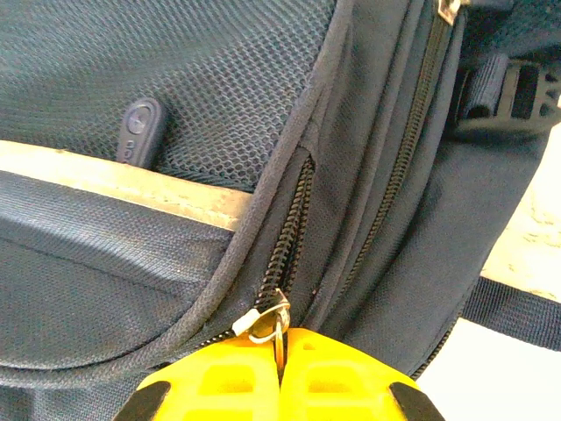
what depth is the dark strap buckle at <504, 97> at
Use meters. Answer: 0.134 meters
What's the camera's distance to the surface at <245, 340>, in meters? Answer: 0.080 meters
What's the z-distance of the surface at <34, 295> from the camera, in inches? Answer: 3.4 inches
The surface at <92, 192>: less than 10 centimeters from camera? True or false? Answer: True
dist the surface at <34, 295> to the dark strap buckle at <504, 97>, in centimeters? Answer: 17.0 centimeters
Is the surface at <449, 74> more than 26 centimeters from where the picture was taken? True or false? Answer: False
